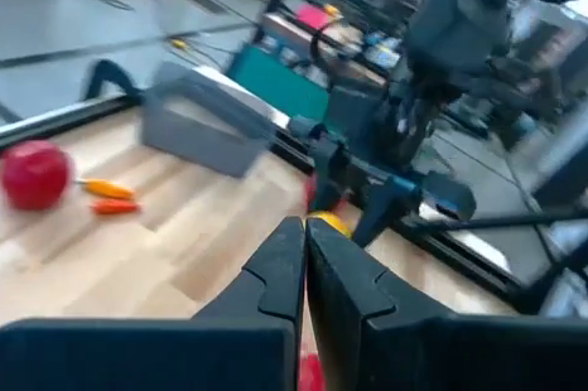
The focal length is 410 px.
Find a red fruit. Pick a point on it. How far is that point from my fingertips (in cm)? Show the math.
Where the fingertips would meet: at (307, 239), depth ~ 11.0 cm
Red fruit: at (35, 165), depth ~ 39.8 cm
Forward = object depth - fingertip depth = 39.8 - 11.0 = 28.8 cm
Right of the fingertips ~ -23.9 cm
Down from the fingertips ~ -2.1 cm
Straight-line distance = sqrt(forward**2 + right**2 + down**2) = sqrt(28.8**2 + (-23.9)**2 + (-2.1)**2) = 37.5 cm
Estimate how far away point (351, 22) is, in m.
2.109
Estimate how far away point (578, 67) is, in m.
3.963
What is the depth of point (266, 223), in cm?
57.7
